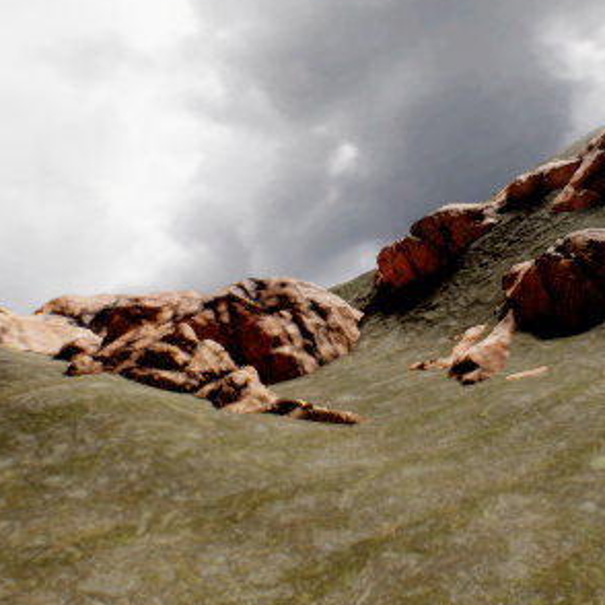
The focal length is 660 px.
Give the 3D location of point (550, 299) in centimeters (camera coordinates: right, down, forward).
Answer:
(987, -10, 2488)

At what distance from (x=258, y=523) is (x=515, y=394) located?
9.14m

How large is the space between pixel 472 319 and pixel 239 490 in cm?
1658

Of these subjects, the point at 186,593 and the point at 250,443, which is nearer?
the point at 186,593

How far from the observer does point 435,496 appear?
14.2m

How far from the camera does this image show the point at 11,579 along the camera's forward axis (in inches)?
527

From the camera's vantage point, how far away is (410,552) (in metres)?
12.3

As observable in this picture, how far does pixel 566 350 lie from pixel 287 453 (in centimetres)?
1018

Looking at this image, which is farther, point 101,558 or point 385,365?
point 385,365

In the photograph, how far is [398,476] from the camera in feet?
50.6

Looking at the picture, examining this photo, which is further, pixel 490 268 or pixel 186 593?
pixel 490 268

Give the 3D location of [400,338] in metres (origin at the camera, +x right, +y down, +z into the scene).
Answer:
(4.92, 1.69, 32.00)

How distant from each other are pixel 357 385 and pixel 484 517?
44.4ft

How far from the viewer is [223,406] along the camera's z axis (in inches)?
885

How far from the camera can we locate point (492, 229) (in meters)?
36.0

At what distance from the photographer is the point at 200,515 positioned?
1500 centimetres

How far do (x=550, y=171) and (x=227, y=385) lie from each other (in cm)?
2257

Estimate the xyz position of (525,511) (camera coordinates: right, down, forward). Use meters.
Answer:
(4.38, 4.03, 12.66)

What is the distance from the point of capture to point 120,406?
815 inches

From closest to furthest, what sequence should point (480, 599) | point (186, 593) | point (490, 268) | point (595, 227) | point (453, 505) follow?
point (480, 599), point (186, 593), point (453, 505), point (595, 227), point (490, 268)

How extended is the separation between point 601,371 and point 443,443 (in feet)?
18.8

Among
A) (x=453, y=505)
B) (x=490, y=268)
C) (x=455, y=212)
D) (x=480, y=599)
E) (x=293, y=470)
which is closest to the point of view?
(x=480, y=599)

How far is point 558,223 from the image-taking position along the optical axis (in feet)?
101
